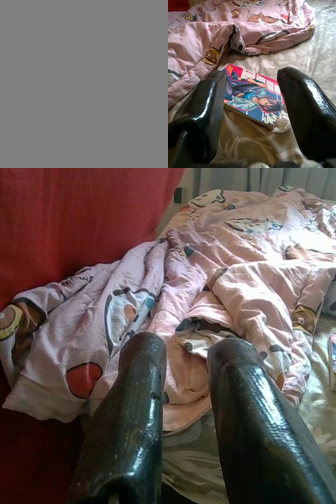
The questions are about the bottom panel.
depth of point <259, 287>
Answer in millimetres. 502
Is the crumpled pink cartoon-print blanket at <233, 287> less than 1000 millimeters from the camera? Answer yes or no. yes
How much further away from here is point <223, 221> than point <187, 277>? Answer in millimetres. 399
